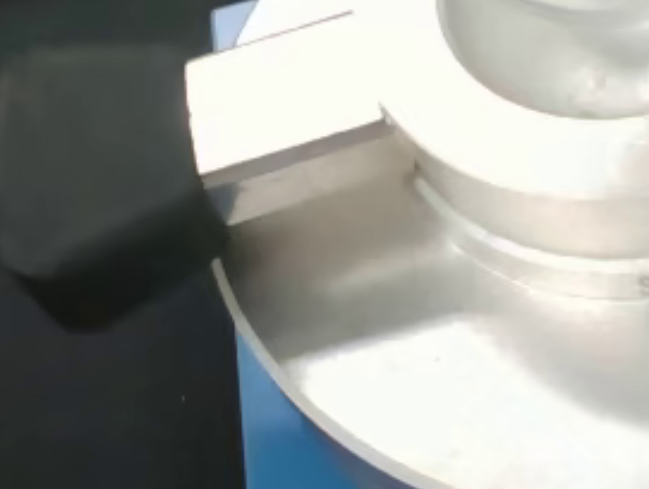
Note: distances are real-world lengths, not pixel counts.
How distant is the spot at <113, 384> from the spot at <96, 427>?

0.4 in.

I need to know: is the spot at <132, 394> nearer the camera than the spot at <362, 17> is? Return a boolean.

False

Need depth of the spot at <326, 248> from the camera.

8.8 in.

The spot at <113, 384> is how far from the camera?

13.2 in.

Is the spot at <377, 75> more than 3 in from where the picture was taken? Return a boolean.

True

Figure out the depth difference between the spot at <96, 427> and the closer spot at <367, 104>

4.7 in.

